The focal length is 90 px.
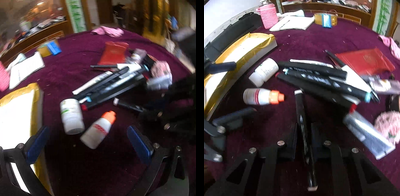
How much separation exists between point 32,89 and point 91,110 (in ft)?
0.424

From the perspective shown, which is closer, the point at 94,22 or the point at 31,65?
the point at 31,65

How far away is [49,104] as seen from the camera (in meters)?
0.191

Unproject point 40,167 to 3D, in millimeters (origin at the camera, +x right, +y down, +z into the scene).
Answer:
(-85, 107, 91)

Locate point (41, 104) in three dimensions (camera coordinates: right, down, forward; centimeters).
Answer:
(-12.0, 1.5, 17.2)

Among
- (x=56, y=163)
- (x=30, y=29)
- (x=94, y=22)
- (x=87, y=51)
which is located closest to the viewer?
(x=56, y=163)

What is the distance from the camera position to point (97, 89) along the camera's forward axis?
180 mm

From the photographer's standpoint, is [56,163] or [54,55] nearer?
[56,163]

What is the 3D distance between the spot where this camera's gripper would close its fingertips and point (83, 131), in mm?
28

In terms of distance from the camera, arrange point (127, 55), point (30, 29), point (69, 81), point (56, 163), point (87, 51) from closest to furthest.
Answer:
point (56, 163) → point (69, 81) → point (127, 55) → point (87, 51) → point (30, 29)

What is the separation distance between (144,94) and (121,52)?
15.1cm

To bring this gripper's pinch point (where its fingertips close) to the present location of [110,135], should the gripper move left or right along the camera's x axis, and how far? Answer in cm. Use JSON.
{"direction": "right", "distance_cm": 3.6}

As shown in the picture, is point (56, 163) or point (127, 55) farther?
point (127, 55)

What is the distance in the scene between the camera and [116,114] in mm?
168

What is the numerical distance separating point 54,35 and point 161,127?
122.7 cm

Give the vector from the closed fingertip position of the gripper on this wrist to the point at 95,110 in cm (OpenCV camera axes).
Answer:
(1.0, -1.3, 4.6)

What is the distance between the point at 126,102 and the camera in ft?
0.571

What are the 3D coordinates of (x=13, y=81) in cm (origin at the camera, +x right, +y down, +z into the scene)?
(-32.9, -6.8, 25.2)

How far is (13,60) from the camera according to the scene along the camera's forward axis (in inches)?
28.28

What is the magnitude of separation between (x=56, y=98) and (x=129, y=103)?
16.0cm

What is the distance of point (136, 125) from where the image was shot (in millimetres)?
151

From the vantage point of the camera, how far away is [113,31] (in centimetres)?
41.0

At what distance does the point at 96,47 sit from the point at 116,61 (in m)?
0.163

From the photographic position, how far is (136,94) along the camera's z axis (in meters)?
0.190

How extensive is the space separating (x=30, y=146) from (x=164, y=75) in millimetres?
275

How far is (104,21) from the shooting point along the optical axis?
344.6cm

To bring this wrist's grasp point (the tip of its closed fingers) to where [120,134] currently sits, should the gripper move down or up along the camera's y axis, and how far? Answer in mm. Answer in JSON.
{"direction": "down", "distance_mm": 24}
